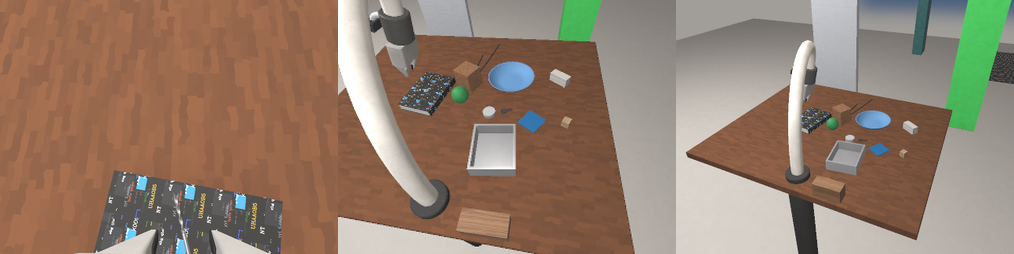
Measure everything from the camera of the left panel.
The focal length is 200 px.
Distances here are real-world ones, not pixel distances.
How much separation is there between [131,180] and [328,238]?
0.702 ft

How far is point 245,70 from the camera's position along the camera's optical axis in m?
0.253

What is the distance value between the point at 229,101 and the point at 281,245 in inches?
6.64

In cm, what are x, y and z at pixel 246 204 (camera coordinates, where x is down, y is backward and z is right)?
(7.8, -18.9, 7.7)

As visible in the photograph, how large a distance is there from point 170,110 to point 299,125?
0.157 m

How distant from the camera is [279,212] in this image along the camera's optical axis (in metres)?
0.184

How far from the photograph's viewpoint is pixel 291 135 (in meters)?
0.225

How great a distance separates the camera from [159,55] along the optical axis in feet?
0.894

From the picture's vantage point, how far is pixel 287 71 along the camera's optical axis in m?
0.247

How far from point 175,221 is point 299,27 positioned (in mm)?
296

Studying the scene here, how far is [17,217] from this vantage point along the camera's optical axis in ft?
0.767

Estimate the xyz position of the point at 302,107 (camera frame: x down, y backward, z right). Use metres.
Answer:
(-0.023, -0.232, 0.164)

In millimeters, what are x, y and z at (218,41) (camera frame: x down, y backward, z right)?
(-117, -269, 69)

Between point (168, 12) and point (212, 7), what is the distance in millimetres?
65

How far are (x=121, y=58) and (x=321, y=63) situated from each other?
0.265 meters

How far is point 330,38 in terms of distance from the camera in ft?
0.830

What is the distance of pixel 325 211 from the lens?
20.0cm

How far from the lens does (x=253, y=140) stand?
0.749 feet
